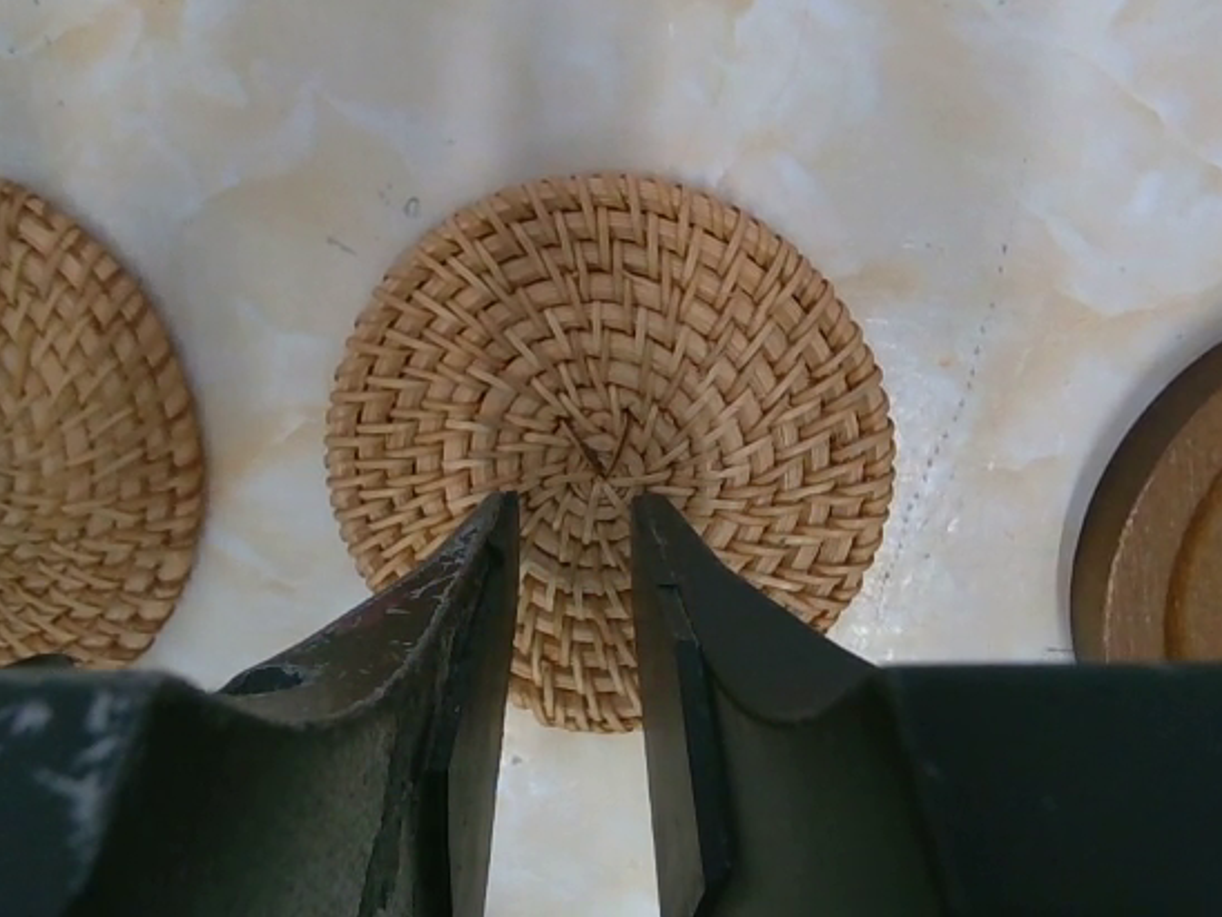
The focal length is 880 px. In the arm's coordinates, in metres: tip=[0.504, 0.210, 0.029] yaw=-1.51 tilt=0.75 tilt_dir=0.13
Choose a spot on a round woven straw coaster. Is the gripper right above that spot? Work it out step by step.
Round woven straw coaster: pixel (600, 340)
Spot straight below the gripper: (577, 504)
Offset right in the picture ~ 0.004 m
Offset up in the picture ~ 0.029 m
Picture right, in the arm's axes = (cos(yaw), sin(yaw)) = (cos(-1.51), sin(-1.51)) = (0.061, -0.998)
Picture up, in the arm's axes = (-sin(yaw), cos(yaw)) = (0.998, 0.061)
Move = offset right * picture right + offset up * picture up = 0.004 * (0.061, -0.998) + 0.029 * (0.998, 0.061) = (0.029, -0.002) m
Goal = tip + move = (0.504, 0.210) + (0.029, -0.002) = (0.533, 0.208) m
Length of the move = sqrt(0.029**2 + (-0.002)**2) = 0.029 m
Lined up (within 0.02 m)? 0.029 >= 0.02, so no
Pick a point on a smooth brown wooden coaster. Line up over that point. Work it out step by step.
Smooth brown wooden coaster: pixel (1194, 545)
Spot straight below the gripper: (577, 504)
Offset right in the picture ~ 0.103 m
Offset up in the picture ~ -0.004 m
Picture right, in the arm's axes = (cos(yaw), sin(yaw)) = (cos(-1.51), sin(-1.51)) = (0.061, -0.998)
Picture up, in the arm's axes = (-sin(yaw), cos(yaw)) = (0.998, 0.061)
Move = offset right * picture right + offset up * picture up = 0.103 * (0.061, -0.998) + (-0.004) * (0.998, 0.061) = (0.002, -0.103) m
Goal = tip + move = (0.504, 0.210) + (0.002, -0.103) = (0.506, 0.107) m
Length of the move = sqrt(0.002**2 + (-0.103)**2) = 0.103 m
Lined up before moving (within 0.02 m)? 0.103 >= 0.02, so no
